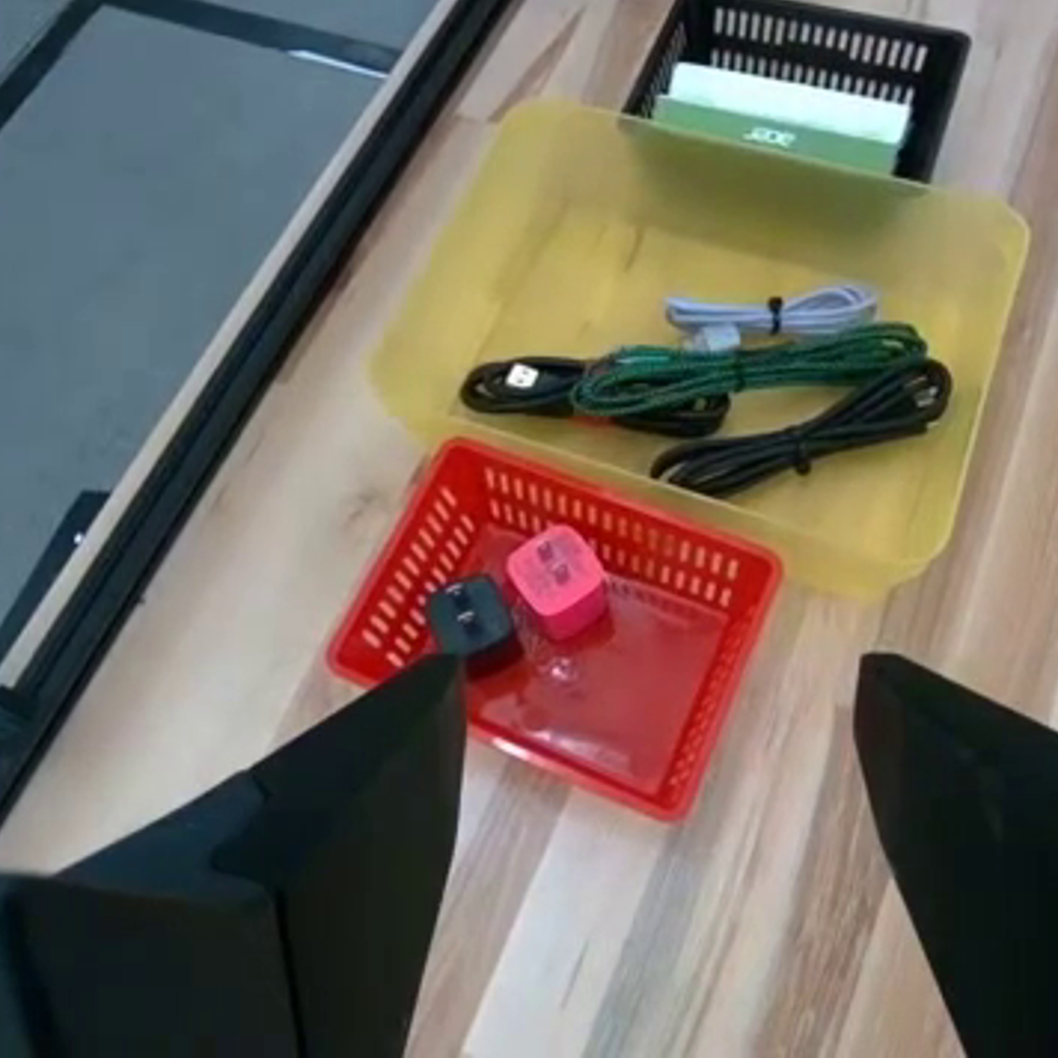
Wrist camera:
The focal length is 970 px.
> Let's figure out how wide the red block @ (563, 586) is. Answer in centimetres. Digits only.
3.5
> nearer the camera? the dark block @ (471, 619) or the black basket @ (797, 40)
dark block
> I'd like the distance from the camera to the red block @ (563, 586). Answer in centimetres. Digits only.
40.0
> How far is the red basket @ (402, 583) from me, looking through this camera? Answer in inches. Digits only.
16.1
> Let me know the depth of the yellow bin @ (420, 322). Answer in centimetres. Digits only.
45.5
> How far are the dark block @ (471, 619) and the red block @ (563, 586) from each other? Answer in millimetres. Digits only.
40
